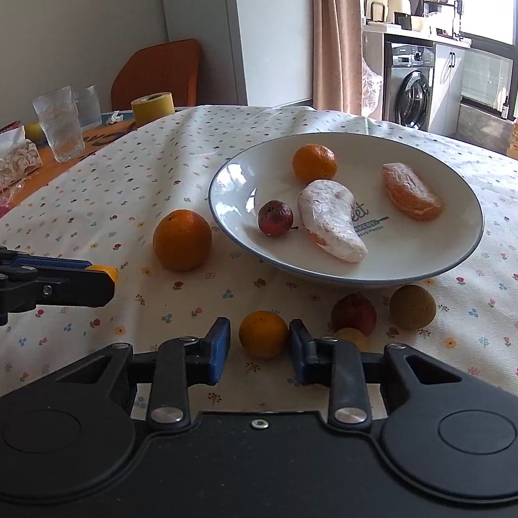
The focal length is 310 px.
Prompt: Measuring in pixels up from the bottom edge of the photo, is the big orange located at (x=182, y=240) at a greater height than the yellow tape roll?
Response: no

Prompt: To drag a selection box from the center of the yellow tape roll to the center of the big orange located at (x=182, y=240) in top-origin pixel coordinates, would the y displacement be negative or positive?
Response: positive

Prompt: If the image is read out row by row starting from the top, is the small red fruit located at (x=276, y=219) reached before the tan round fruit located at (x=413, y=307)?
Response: yes

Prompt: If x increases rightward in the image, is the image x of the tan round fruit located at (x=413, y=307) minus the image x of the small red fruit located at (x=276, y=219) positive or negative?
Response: positive

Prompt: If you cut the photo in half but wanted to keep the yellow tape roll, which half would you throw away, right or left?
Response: right

